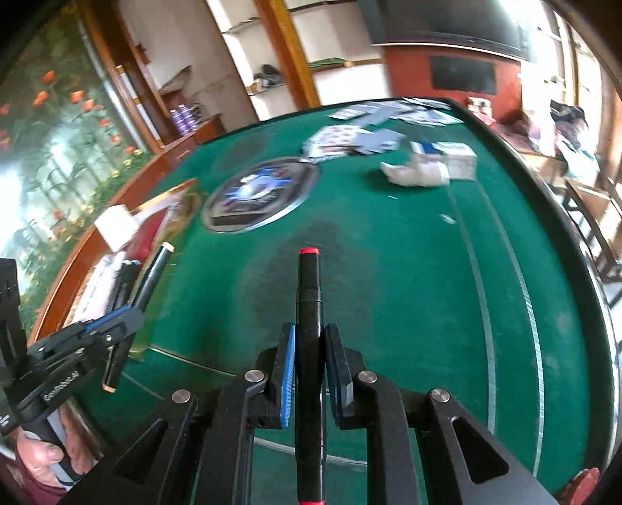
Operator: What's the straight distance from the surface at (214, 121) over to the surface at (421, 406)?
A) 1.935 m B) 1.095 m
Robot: A
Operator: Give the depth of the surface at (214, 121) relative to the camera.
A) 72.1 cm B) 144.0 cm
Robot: B
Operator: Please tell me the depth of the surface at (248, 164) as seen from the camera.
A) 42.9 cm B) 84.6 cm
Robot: A
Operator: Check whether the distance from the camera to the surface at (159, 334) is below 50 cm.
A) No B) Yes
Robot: B
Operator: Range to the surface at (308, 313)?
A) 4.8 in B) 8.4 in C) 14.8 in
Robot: A
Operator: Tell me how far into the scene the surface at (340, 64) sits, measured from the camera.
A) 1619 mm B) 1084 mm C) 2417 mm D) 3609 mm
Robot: B
